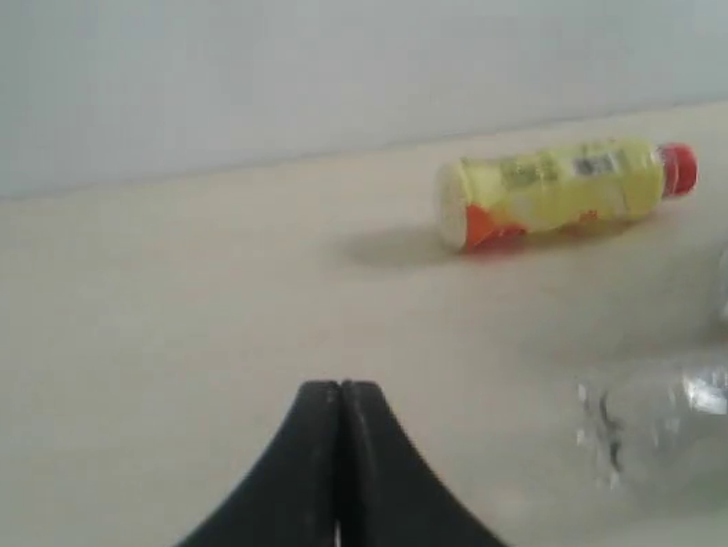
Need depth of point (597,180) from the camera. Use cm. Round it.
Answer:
51 centimetres
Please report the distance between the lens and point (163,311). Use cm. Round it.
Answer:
48 centimetres
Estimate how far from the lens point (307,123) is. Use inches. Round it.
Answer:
26 inches
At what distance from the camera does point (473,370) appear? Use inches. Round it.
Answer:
16 inches
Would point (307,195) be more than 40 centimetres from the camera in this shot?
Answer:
Yes
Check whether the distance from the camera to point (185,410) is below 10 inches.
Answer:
No
